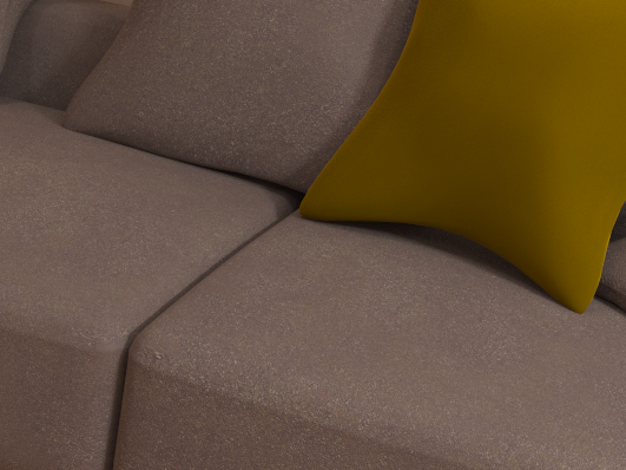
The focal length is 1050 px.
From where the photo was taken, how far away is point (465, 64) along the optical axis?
5.29 ft

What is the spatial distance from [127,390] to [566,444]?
515 millimetres

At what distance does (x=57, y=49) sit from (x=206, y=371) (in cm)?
126

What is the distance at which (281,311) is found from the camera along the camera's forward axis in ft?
4.47

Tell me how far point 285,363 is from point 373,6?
2.81 ft

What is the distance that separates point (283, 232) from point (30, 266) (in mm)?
460

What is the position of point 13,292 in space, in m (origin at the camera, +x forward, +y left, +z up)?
(1.30, 0.37, -0.07)

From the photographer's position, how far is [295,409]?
1207mm

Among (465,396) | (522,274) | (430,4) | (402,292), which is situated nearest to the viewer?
(465,396)

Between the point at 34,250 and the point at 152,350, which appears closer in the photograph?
the point at 152,350

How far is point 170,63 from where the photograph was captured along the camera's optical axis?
1934 millimetres

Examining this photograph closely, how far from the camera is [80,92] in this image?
206 centimetres

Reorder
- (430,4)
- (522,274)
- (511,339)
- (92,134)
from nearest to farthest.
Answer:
(511,339) < (522,274) < (430,4) < (92,134)

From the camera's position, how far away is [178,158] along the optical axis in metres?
1.97

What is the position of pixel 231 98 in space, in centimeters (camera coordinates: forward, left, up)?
(189, 15, 25)

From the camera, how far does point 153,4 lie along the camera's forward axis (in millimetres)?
2002

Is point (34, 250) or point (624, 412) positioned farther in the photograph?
point (34, 250)

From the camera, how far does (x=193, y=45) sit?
191 cm

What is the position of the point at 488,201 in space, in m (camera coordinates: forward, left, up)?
(1.56, -0.26, 0.05)

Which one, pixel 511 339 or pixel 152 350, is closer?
pixel 152 350

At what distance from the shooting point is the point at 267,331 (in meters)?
1.30

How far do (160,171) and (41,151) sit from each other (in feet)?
0.68

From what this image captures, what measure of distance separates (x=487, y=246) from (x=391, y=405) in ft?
1.53
